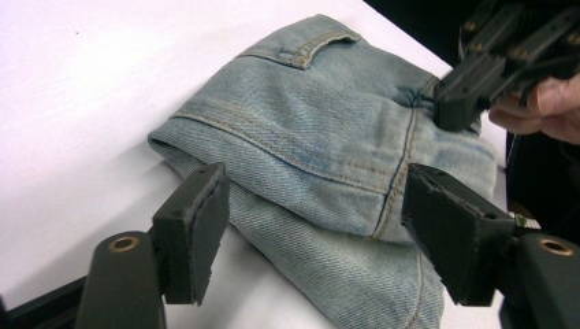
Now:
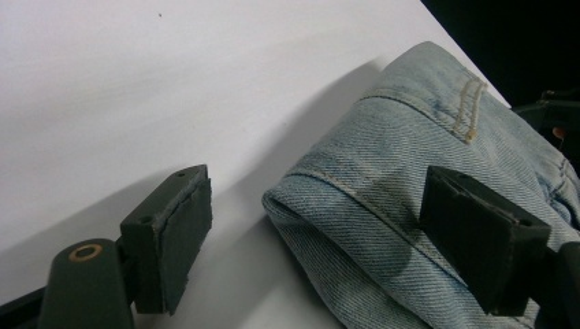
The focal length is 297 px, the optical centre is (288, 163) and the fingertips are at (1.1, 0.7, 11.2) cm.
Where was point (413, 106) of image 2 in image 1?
[259, 55]
